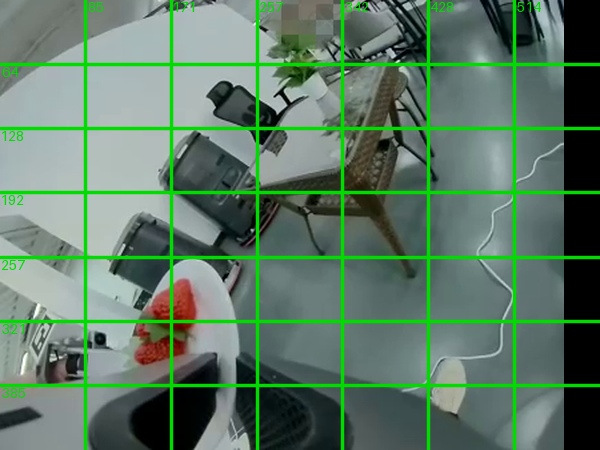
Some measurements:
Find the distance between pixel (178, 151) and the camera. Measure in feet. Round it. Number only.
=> 5
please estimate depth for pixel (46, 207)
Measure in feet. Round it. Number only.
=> 4
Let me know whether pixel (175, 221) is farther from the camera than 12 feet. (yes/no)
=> no
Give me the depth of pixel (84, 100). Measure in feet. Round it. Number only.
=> 5
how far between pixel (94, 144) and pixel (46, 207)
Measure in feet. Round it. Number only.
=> 3
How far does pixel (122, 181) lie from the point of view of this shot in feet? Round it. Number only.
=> 6
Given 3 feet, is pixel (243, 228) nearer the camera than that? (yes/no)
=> no
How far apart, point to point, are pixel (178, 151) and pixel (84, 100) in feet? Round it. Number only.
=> 5
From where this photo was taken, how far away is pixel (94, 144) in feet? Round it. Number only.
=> 5
